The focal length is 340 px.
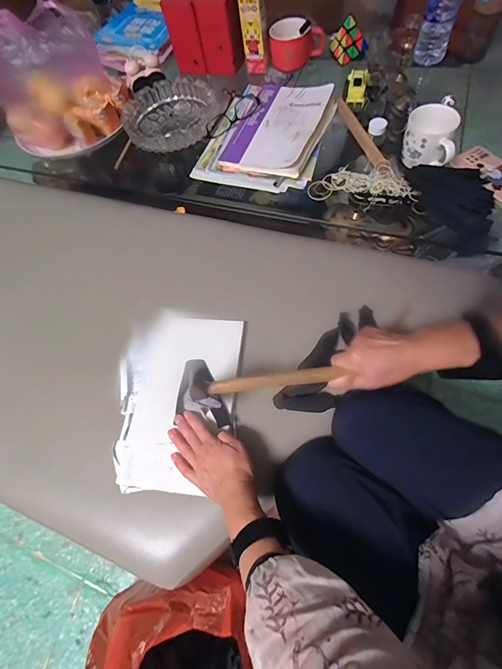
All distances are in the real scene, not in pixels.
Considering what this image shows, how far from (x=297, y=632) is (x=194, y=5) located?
1.140m

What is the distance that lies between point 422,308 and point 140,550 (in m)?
0.566

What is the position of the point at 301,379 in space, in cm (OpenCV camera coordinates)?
(6.9, 6.0, 45.8)

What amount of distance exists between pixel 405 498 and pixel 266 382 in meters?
0.245

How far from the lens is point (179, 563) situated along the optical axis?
0.489 m

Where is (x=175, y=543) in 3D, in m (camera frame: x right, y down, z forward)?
(-0.112, 0.308, 0.500)

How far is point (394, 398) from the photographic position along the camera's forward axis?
1.623 ft

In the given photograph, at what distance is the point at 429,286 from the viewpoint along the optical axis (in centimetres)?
54.6

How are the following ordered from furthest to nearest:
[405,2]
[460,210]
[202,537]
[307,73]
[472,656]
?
[405,2]
[307,73]
[460,210]
[202,537]
[472,656]

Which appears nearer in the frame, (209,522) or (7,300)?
(209,522)

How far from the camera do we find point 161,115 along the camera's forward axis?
83.7cm

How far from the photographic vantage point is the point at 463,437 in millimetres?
442

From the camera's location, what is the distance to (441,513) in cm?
43.6

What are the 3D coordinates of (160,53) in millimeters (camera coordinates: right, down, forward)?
(-258, -806, 969)

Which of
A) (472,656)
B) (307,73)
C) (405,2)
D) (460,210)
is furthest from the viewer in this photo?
(405,2)

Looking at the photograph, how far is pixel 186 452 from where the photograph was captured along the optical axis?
1.658 feet

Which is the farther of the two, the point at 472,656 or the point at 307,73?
the point at 307,73

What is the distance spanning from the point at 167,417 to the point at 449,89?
1892 millimetres

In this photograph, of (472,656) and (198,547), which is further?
(198,547)

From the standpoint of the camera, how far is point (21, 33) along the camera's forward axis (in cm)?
68.6

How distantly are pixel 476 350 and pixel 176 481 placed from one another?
1.418ft

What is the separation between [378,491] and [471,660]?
0.165m

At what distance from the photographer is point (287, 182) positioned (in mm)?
676
